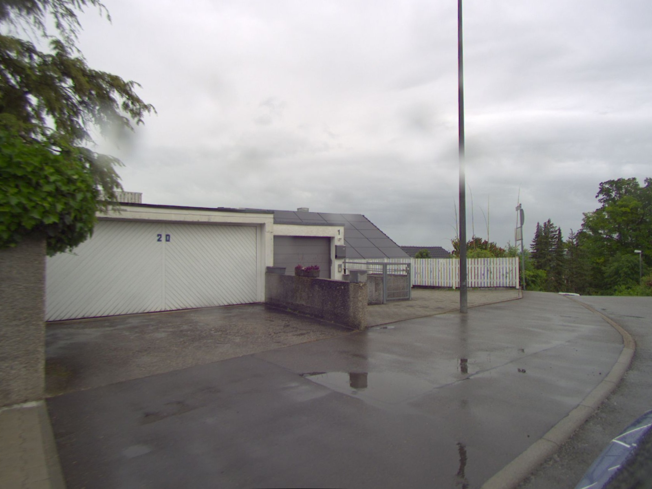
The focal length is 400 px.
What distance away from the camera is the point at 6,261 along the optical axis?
11.7 ft

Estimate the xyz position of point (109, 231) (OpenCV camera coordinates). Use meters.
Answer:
(-4.64, -0.27, 8.36)

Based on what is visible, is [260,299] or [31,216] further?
[260,299]

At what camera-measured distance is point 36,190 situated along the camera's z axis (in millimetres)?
3600

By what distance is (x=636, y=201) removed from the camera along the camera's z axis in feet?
247

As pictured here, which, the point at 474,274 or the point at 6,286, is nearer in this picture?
the point at 6,286

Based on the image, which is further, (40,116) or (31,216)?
(40,116)

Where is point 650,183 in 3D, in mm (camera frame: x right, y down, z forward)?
(60215, -10986, 79334)

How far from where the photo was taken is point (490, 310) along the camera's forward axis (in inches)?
360

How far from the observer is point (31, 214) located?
3.52m

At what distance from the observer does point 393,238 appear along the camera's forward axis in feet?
80.5

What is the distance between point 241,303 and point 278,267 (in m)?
2.01

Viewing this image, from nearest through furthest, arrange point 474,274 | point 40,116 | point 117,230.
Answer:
point 40,116
point 117,230
point 474,274

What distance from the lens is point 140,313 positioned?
8681mm

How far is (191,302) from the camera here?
9544 mm

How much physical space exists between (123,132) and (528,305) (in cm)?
914

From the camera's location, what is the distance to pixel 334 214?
2490 cm

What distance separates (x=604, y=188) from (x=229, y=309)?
304 ft

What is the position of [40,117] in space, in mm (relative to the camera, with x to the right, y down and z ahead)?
(-3195, -1366, 4326)

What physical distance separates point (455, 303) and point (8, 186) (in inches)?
368

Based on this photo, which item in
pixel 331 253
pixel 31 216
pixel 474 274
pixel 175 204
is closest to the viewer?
pixel 31 216

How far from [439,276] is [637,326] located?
7.57 m

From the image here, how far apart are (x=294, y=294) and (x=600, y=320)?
612 cm
